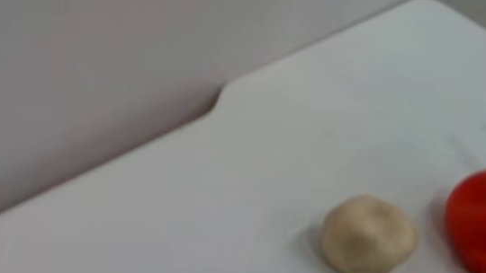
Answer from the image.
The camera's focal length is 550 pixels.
**Question:** Where along the depth axis is the beige lumpy ball, counting from the camera? Tell me briefly.
**Answer:** Roughly 36.3 cm from the viewpoint.

**Question:** For my lab report, what is the width of the beige lumpy ball? Tell me briefly.
**Answer:** Roughly 6.1 cm.

